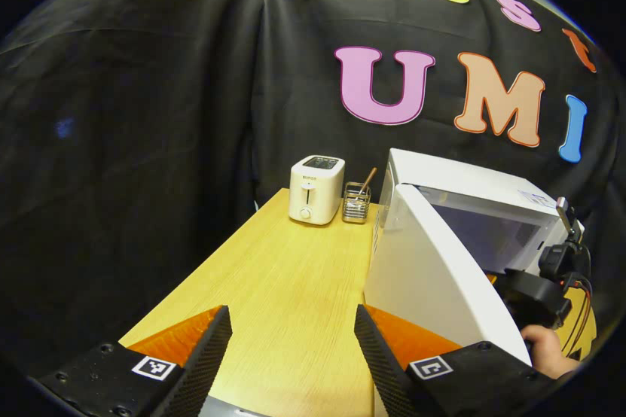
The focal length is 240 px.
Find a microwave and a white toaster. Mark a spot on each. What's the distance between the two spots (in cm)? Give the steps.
Microwave: at (475, 185), depth ~ 32.7 cm
White toaster: at (316, 188), depth ~ 61.4 cm
Gap across the image ~ 25.6 cm
Depth gap = 61.4 - 32.7 = 28.7 cm
Total distance = sqrt(gap across the image**2 + depth gap**2) = sqrt(25.6**2 + 28.7**2) = 38.5 cm
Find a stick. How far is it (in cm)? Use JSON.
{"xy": [369, 178], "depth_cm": 72.4}
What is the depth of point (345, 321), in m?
0.361
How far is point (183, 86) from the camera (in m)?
0.493
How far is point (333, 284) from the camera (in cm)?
44.8
